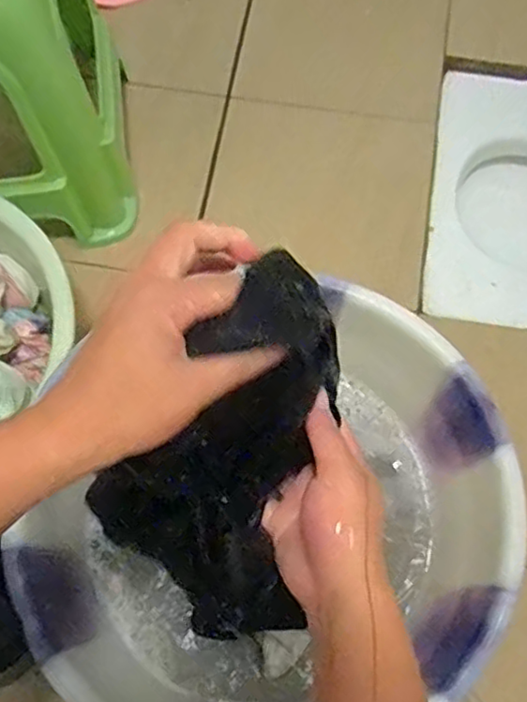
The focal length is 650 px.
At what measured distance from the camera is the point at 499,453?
60.0 centimetres

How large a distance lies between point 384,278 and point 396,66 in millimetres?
328

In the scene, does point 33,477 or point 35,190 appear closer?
point 33,477

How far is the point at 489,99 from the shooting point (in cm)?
95.4

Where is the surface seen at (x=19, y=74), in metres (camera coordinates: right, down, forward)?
(-0.239, -0.268, 0.670)

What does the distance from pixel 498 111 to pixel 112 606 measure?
817 mm

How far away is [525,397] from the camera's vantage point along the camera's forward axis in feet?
2.510

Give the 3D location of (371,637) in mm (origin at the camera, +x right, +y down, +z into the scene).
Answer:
(47, 125, 275)

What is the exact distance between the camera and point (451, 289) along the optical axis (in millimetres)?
856

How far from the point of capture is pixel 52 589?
23.45 inches

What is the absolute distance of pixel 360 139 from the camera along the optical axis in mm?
925

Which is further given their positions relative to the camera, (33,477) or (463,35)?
(463,35)

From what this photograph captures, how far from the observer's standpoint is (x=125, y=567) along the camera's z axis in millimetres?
675

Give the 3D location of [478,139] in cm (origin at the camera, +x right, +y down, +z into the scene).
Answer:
(29.6, -28.8, 93.7)

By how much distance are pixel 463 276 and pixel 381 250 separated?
112 millimetres

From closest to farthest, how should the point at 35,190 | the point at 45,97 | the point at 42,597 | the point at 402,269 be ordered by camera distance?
the point at 42,597
the point at 45,97
the point at 35,190
the point at 402,269

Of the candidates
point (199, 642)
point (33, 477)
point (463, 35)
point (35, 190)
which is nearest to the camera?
point (33, 477)

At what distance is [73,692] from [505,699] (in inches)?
17.39

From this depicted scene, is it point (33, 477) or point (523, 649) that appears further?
point (523, 649)

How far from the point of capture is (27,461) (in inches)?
10.55

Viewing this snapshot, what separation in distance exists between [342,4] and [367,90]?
0.156 m

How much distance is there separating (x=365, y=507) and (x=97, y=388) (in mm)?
136

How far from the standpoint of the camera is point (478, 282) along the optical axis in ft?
2.820
